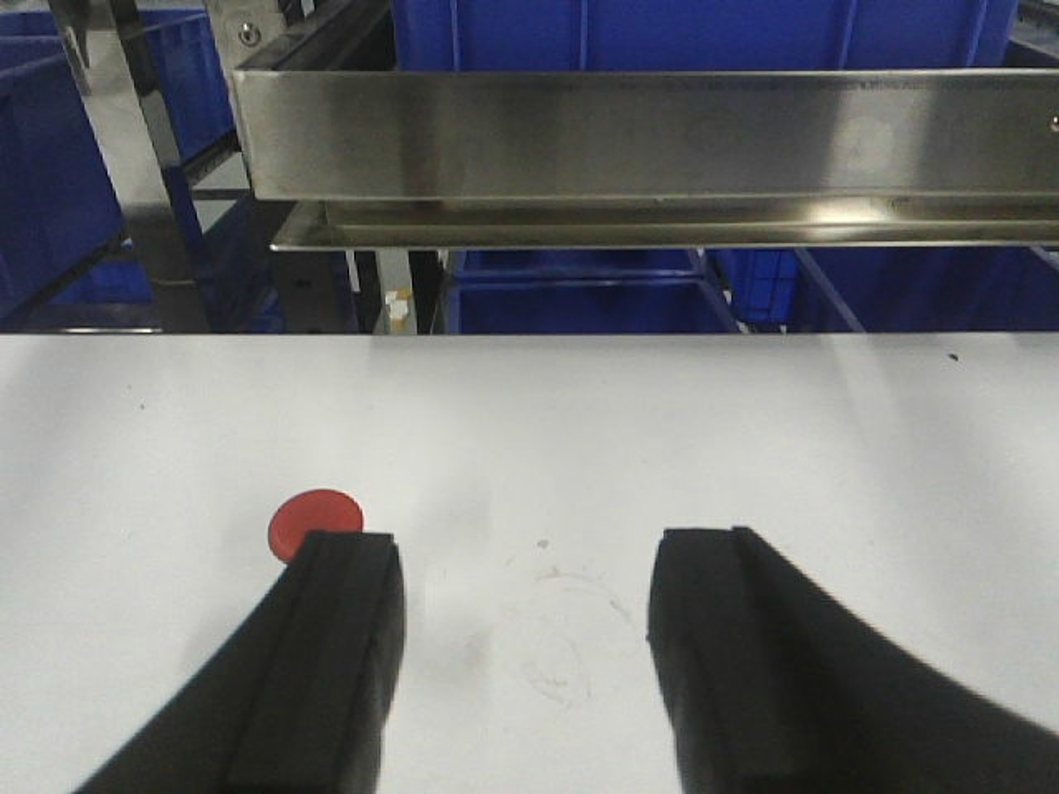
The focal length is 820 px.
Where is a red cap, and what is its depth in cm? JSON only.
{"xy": [328, 511], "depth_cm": 34.0}
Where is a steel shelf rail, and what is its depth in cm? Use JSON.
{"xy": [394, 157], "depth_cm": 44.8}
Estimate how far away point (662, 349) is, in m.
0.536
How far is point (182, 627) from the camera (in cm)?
38.0
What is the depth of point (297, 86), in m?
0.426
